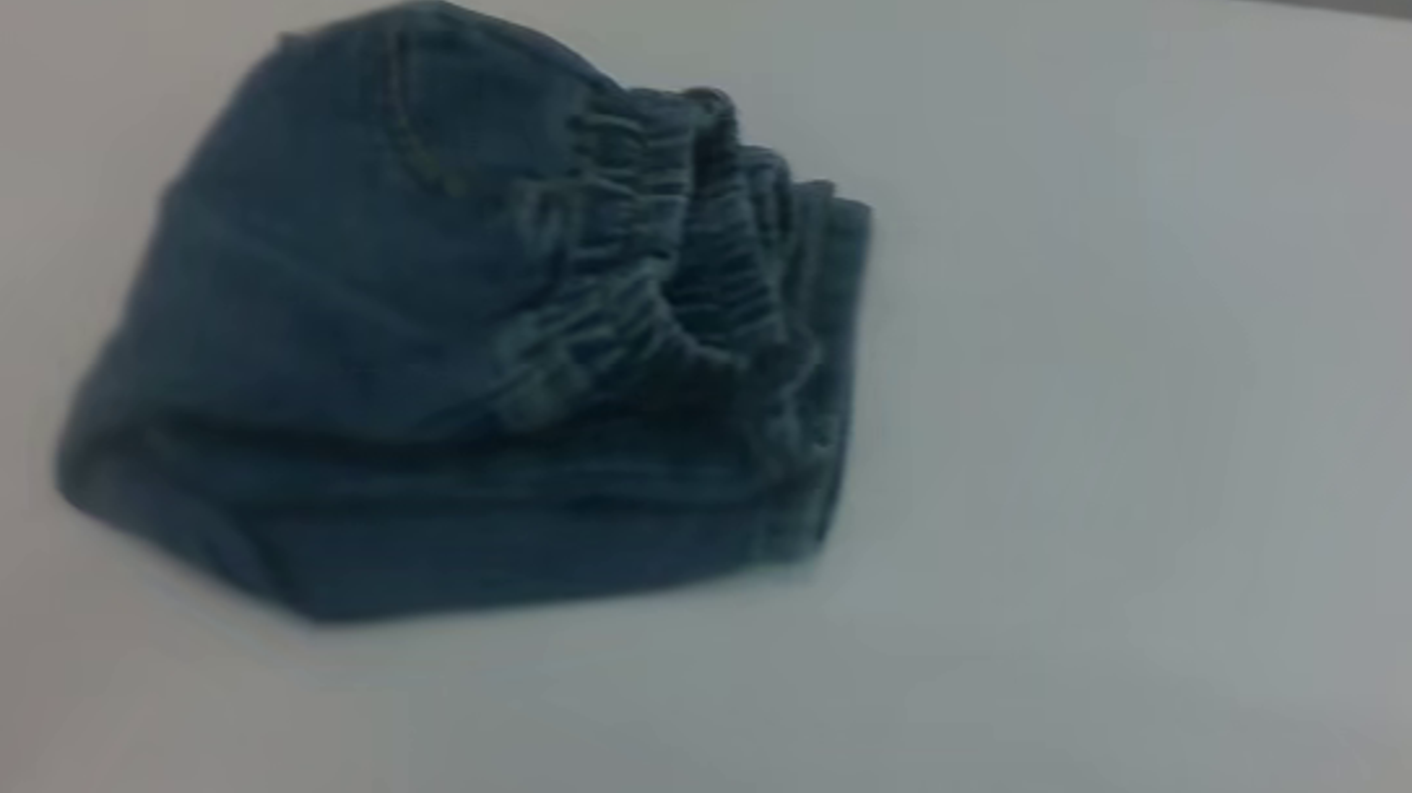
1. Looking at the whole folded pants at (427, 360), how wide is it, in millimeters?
approximately 265 mm
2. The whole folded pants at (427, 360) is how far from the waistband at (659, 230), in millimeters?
approximately 90 mm
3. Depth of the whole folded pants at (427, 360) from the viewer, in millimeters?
approximately 532 mm
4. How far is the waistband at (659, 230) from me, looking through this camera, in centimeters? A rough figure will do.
approximately 54 cm
